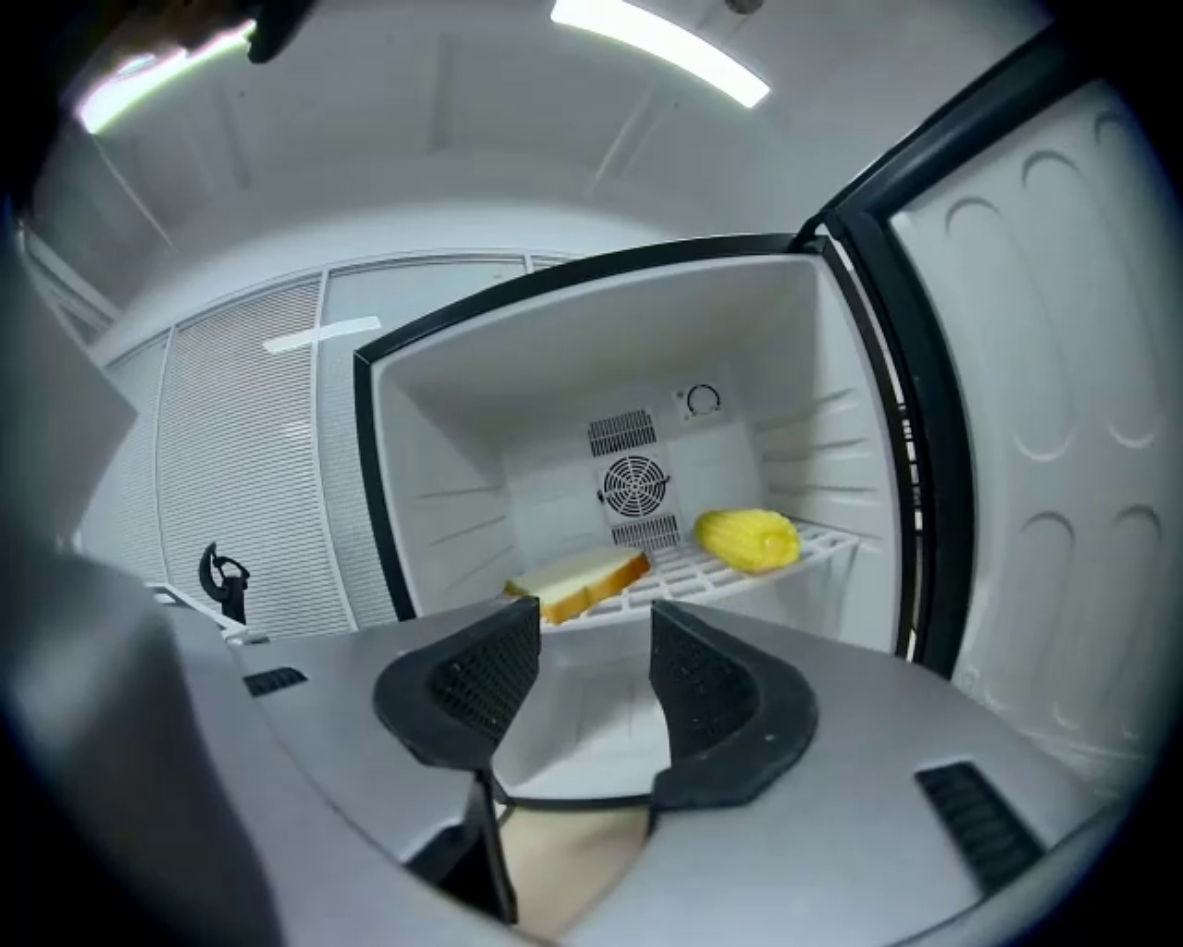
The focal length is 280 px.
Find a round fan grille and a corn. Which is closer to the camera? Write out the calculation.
Round fan grille: pixel (634, 481), depth ≈ 36.1 cm
Corn: pixel (753, 541), depth ≈ 17.9 cm
Comparison: 17.9 < 36.1
Closer to the camera: corn
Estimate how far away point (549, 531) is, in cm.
37.9
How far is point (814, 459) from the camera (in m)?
0.233
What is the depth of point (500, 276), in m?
1.302
